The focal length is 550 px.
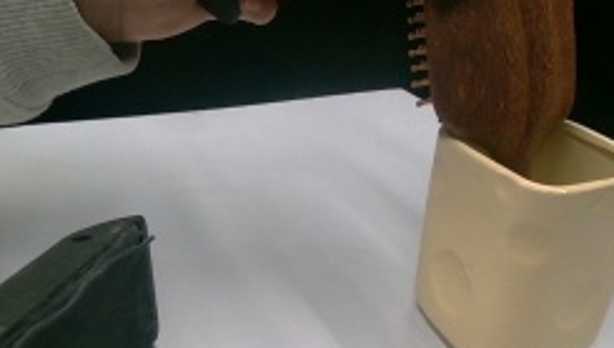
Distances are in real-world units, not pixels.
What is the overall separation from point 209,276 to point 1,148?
0.26m

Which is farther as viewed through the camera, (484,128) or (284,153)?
(284,153)

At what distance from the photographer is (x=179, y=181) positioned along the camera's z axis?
440 millimetres

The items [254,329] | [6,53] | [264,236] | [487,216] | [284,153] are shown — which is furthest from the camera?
[284,153]

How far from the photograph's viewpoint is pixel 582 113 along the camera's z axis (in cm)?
148.2

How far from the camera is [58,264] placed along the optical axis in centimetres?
7.6

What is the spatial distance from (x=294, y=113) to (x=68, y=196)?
0.825 feet

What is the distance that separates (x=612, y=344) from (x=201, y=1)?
10.98 inches

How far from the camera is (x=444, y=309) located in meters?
0.27

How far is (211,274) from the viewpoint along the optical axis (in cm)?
33.4

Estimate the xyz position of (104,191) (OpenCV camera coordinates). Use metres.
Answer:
(-0.150, 0.014, 0.422)

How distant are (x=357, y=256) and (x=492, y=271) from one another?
0.434 feet

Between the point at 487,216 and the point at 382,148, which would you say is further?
the point at 382,148

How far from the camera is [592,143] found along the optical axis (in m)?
0.26

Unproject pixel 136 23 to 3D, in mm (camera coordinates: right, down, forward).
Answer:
(-77, -69, 262)

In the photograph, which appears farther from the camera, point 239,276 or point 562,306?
point 239,276

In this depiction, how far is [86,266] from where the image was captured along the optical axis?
0.08 metres

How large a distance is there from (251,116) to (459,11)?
14.48 inches

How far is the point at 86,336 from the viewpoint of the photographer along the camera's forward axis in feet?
0.24

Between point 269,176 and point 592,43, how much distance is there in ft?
4.25

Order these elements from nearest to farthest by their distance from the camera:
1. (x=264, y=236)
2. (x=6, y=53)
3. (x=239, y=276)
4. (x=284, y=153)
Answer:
(x=6, y=53), (x=239, y=276), (x=264, y=236), (x=284, y=153)

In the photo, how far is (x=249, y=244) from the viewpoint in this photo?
363 millimetres

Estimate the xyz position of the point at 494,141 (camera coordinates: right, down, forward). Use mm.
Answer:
(85, -15, 241)
